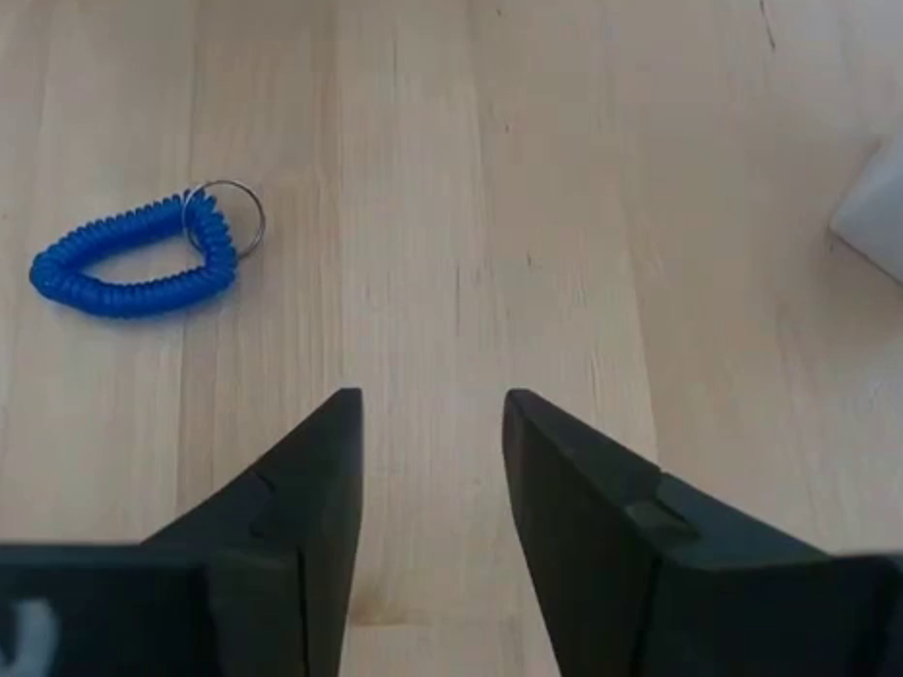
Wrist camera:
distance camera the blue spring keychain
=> About 185 millimetres.
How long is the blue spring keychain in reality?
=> About 66 millimetres.
